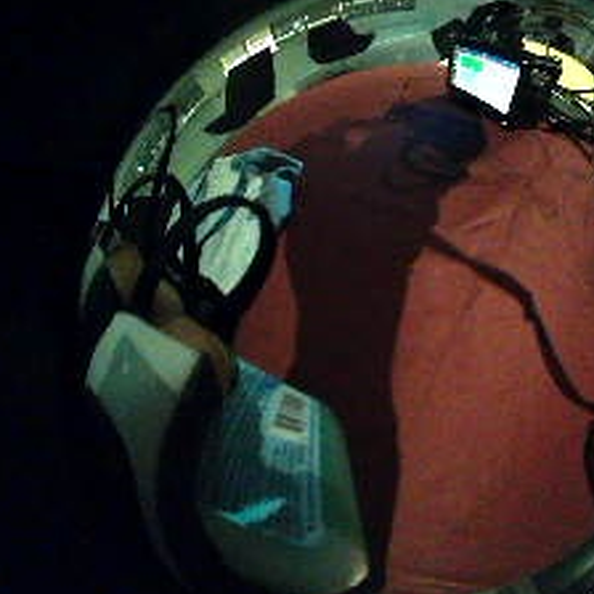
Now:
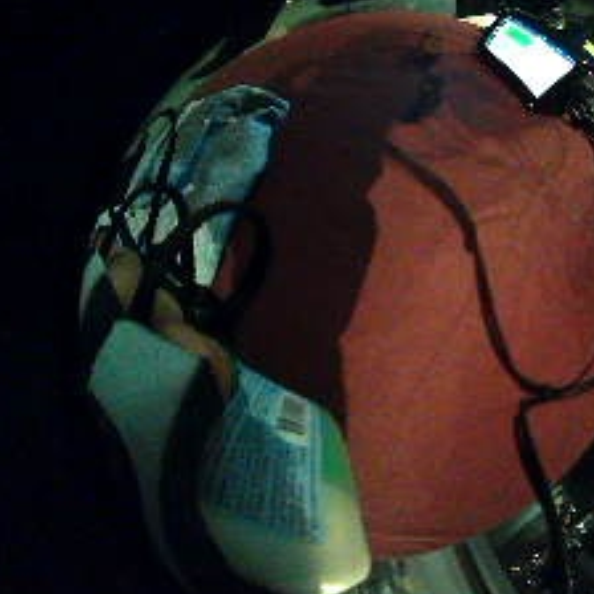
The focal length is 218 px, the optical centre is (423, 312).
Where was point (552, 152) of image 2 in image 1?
[546, 164]
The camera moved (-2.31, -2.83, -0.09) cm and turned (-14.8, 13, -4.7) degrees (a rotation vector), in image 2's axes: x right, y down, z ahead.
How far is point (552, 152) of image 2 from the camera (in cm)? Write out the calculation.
Same point in image 1: (546, 164)
Lens distortion: too large to triangulate
Estimated depth ≈ 15.7 cm
